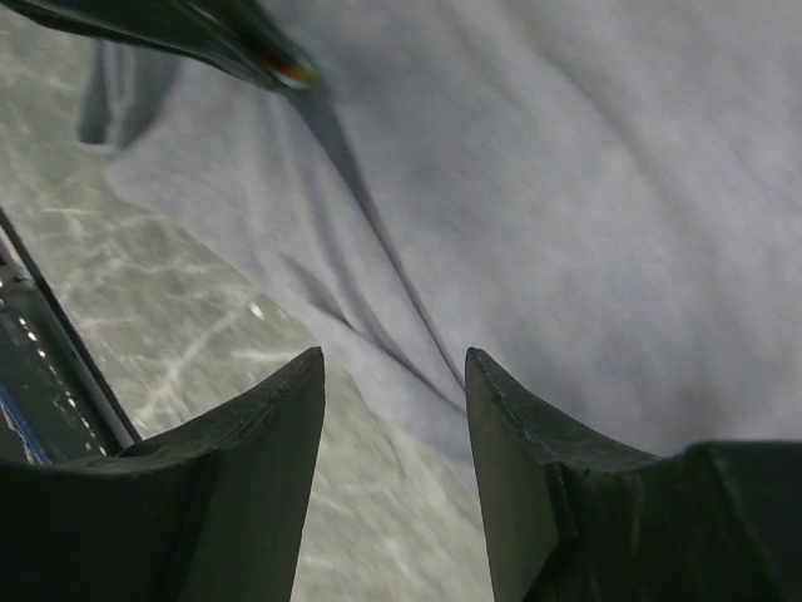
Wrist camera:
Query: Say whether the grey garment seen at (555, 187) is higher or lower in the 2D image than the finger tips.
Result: In the 2D image, the grey garment seen at (555, 187) appears higher than the finger tips.
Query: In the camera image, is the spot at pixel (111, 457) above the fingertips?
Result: No.
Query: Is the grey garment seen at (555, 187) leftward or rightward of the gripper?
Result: Easy: right.
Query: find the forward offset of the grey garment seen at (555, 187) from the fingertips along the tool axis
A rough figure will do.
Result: Around 7 cm to go.
